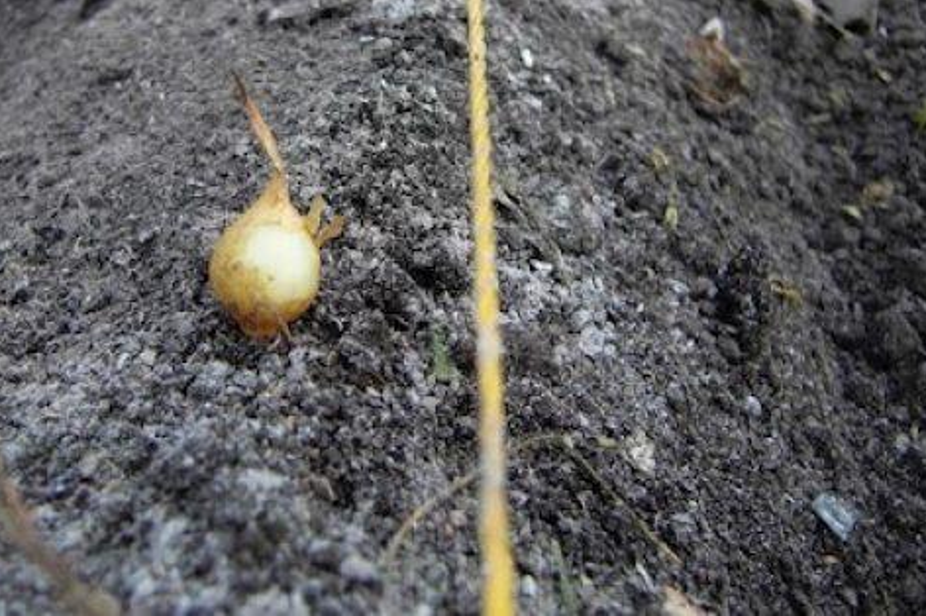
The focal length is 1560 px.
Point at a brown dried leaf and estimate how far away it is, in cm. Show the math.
Pixel: (715, 73)
Edges: (703, 36), (726, 106)
Apparent size = sqrt((726 - 703)^2 + (106 - 36)^2) = 74 px
Physical size ≈ 2.0 cm
Distance = focal length * physical size / apparent size = 1560 * 2.0 / 74 = 42.2 cm
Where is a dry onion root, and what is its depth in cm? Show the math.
Pixel: (269, 250)
Edges: (242, 81), (265, 338)
Apparent size = sqrt((265 - 242)^2 + (338 - 81)^2) = 258 px
Physical size ≈ 5.0 cm
Distance = focal length * physical size / apparent size = 1560 * 5.0 / 258 = 30.2 cm
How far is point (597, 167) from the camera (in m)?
0.37
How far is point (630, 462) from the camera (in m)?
0.32
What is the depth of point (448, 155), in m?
0.35
